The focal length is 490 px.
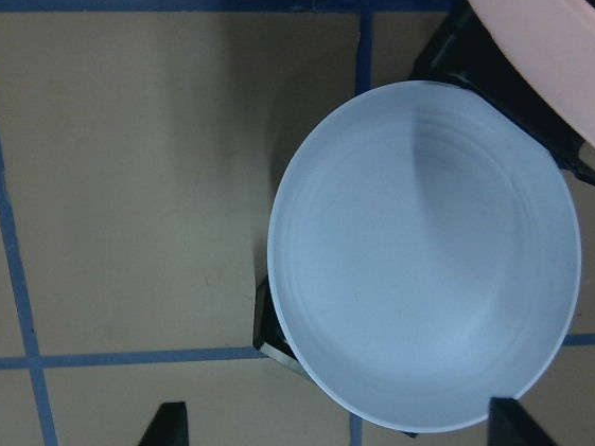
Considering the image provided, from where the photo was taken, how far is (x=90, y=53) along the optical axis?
0.945 ft

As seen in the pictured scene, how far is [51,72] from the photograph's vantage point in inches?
11.40

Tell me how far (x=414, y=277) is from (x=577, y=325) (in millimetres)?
143

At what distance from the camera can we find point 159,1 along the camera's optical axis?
0.931ft

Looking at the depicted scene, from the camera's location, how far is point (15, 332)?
330mm

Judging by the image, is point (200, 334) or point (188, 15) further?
point (200, 334)

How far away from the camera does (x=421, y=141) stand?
30.1 centimetres

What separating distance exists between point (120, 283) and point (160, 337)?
0.154 feet

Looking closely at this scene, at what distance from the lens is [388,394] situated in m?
0.309

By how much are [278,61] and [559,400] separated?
0.331m

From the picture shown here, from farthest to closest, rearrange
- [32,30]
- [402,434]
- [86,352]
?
[402,434], [86,352], [32,30]

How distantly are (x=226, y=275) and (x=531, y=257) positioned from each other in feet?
0.651

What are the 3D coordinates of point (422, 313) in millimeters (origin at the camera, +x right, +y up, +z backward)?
(84, -61, -329)

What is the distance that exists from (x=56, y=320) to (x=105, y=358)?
42 millimetres

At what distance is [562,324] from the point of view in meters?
0.301

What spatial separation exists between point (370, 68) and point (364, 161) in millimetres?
57

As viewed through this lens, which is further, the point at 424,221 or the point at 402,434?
the point at 402,434

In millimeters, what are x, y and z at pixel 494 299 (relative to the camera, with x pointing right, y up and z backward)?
(131, -51, -325)

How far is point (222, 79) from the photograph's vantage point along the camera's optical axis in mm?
297

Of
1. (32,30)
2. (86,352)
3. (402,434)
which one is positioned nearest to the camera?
(32,30)

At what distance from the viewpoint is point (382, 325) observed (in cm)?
32.8

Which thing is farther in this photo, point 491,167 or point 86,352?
point 86,352

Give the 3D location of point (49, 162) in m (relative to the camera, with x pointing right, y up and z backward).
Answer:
(-0.152, 0.037, -0.302)
